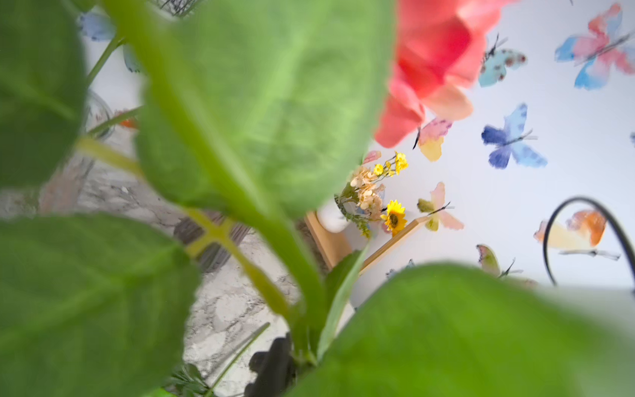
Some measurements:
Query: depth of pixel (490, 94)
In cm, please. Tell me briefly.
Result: 63.8 cm, roughly.
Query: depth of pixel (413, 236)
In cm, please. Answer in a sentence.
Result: Its depth is about 72.4 cm.
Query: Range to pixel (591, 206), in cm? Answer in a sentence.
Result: The depth is 54.8 cm.
